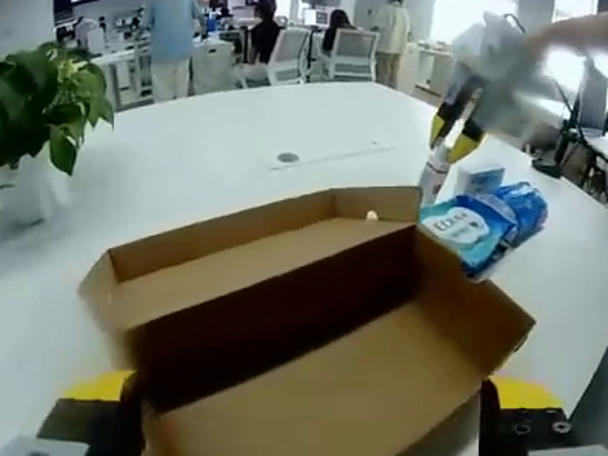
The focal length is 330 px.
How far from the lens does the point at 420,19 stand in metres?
4.184

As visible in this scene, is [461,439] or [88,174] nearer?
[461,439]

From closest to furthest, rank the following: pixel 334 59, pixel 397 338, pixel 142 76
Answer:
pixel 397 338 → pixel 142 76 → pixel 334 59

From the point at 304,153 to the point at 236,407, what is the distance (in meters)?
0.495

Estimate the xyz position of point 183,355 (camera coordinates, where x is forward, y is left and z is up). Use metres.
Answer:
(0.227, 0.094, -0.099)

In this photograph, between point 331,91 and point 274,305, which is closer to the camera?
point 274,305

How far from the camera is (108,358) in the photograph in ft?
0.857

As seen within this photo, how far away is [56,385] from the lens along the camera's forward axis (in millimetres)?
222

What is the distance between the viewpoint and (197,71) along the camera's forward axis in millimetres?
2620

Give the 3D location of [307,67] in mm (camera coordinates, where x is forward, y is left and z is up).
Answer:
(2907, -23, 1573)

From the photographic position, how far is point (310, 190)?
1.699 feet

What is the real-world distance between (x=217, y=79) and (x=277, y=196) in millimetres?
2721

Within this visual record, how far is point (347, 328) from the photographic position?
0.309 meters

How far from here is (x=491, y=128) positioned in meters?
0.341

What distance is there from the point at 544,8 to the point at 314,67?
10.800ft

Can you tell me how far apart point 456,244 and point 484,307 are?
12.9cm

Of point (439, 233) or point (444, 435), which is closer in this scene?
point (444, 435)

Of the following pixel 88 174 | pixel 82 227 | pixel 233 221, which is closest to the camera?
pixel 233 221

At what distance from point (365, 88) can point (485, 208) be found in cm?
86.3

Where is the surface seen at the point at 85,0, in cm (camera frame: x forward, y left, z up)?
(386.2, 409.7, 420.5)

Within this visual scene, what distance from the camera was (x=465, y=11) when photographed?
11.786 feet

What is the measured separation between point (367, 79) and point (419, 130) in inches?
98.66

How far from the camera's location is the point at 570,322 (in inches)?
12.02
